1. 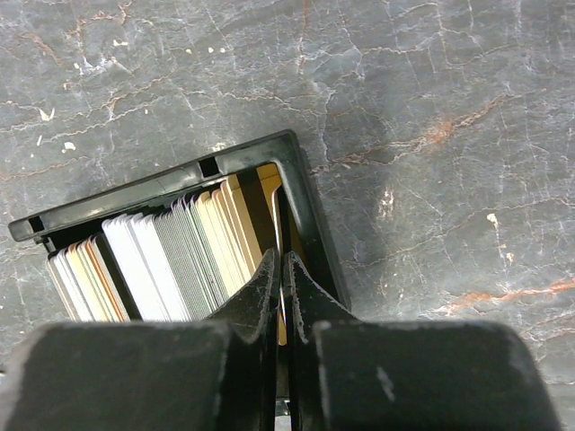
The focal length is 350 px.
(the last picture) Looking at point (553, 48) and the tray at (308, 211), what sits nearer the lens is the tray at (308, 211).
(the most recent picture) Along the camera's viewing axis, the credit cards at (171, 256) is 18.7 cm out.
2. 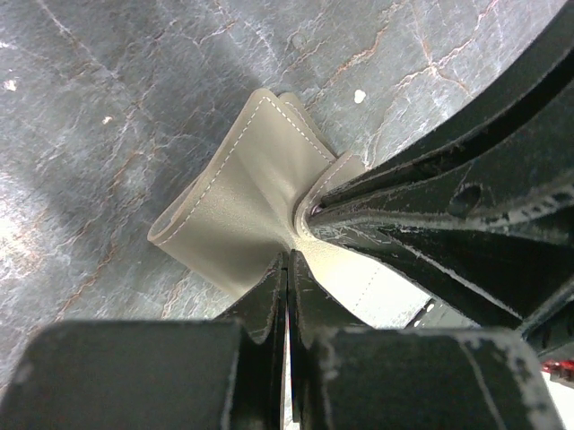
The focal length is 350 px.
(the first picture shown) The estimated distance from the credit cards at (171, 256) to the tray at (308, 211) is 8.6 cm.
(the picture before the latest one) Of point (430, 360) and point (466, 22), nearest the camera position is point (430, 360).
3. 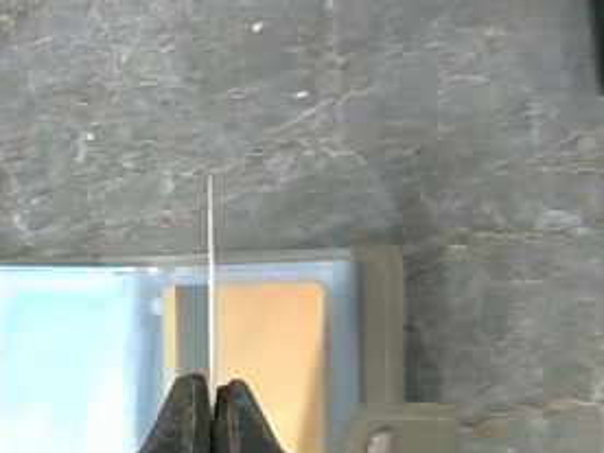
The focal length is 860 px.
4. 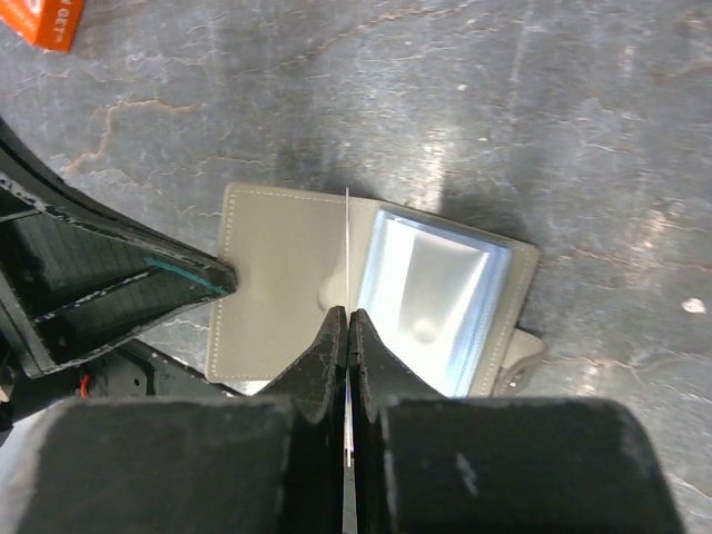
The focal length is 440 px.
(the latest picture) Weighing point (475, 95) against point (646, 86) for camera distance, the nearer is point (646, 86).
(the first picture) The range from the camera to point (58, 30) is 21.6 cm.
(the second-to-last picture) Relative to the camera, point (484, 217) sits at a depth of 25.1 cm.
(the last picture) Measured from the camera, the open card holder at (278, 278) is 21.8 cm away.
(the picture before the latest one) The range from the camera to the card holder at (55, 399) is 26.0 cm.
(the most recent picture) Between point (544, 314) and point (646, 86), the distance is 10.3 cm.
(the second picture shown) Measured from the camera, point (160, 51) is 12.1 cm away.
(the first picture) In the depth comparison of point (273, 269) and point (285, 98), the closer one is point (273, 269).
